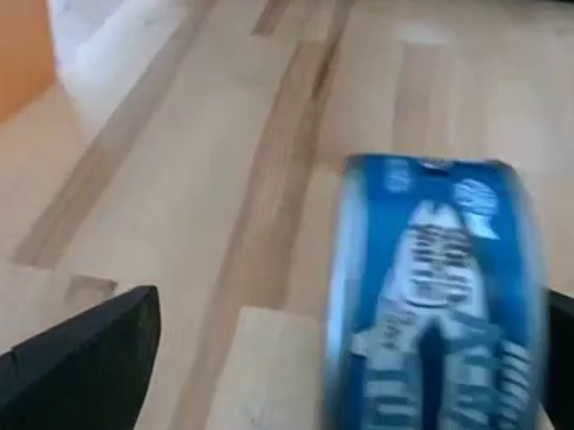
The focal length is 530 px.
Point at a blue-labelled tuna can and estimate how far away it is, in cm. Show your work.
Location: (437, 320)
Edge pixels: (327, 325), (545, 341)
Span in pixels = √((545 − 327)² + (341 − 325)²) = 219 px
True span ≈ 3.4 cm
Depth = focal length × true span ÷ span in pixels = 530 × 3.4 ÷ 219 = 8.2 cm
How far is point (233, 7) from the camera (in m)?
0.33
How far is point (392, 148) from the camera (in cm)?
23.8
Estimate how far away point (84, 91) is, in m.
0.26
